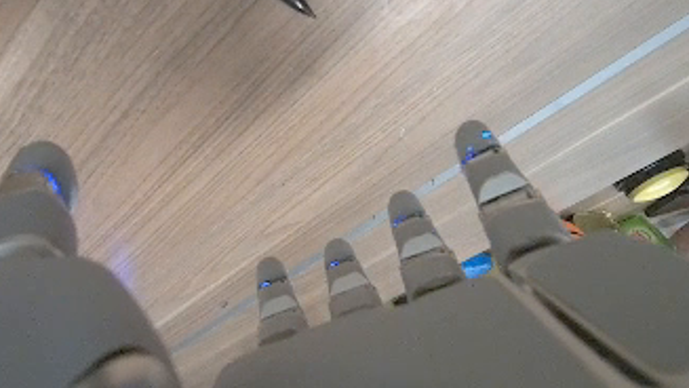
The distance from the camera to the point at (165, 241) is 0.370m.
The depth of the point at (315, 117) is 0.312m.
Looking at the point at (631, 117) and the point at (397, 140), what sits nearer the lens is the point at (397, 140).
The z-distance from the camera to the point at (466, 108) is 0.373m.
